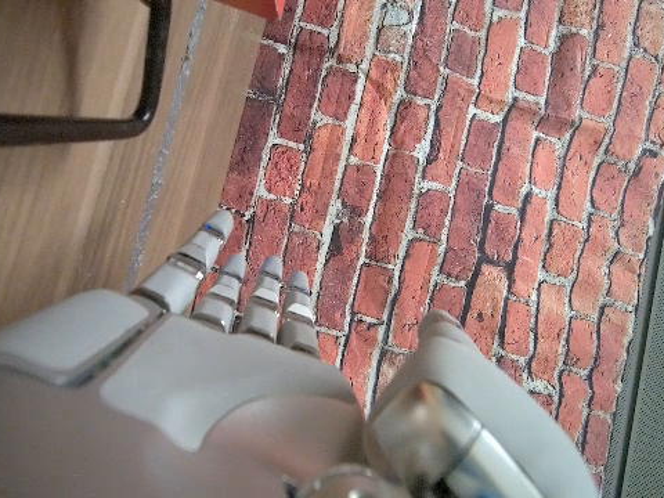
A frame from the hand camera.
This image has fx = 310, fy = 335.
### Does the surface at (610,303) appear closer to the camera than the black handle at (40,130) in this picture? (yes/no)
no

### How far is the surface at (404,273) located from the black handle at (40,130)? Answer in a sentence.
A straight line from the surface at (404,273) to the black handle at (40,130) would be 53.5 centimetres long.

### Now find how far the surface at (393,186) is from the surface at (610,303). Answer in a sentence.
Between the surface at (610,303) and the surface at (393,186), the distance is 47.5 centimetres.

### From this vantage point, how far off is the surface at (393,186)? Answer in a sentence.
From the lens, the surface at (393,186) is about 57.1 centimetres away.

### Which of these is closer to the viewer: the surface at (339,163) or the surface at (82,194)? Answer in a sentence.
In this photo, of the surface at (339,163) and the surface at (82,194), the one closer to the camera is the surface at (82,194).

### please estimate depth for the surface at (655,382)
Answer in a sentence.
The scene depth at the surface at (655,382) is 120.6 centimetres.

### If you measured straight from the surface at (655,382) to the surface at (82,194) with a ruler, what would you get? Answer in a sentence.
Measured in 3D, the distance from the surface at (655,382) to the surface at (82,194) is 171.6 centimetres.

